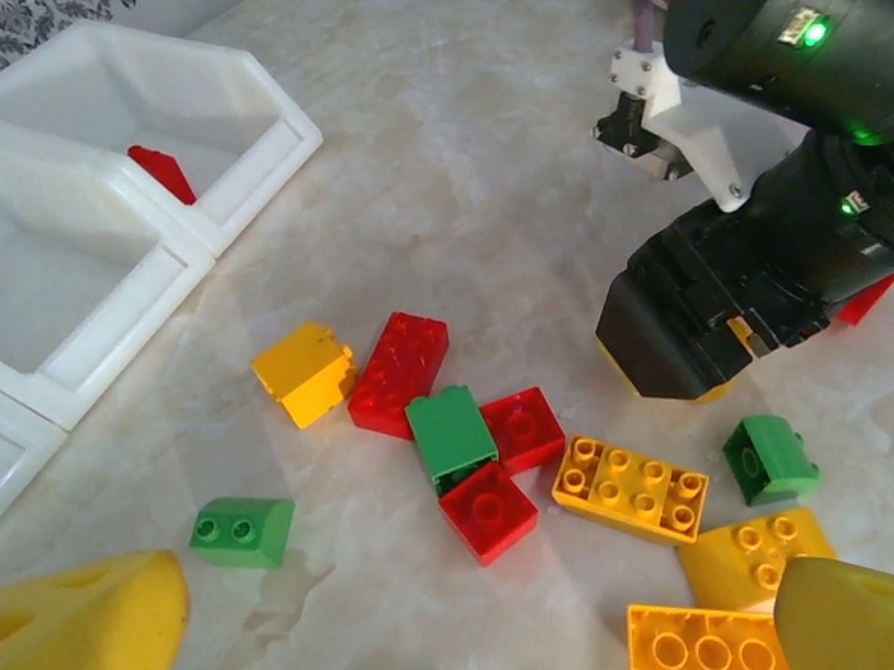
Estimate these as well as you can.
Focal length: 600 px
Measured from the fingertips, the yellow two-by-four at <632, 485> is 18.4 cm away.
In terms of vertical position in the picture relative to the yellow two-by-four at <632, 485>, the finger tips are further down.
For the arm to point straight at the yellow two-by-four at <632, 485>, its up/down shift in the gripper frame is 9.0 cm down.
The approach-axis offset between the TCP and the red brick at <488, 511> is 13.7 cm.
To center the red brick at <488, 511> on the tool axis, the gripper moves 0.4 cm to the right and 9.8 cm down.
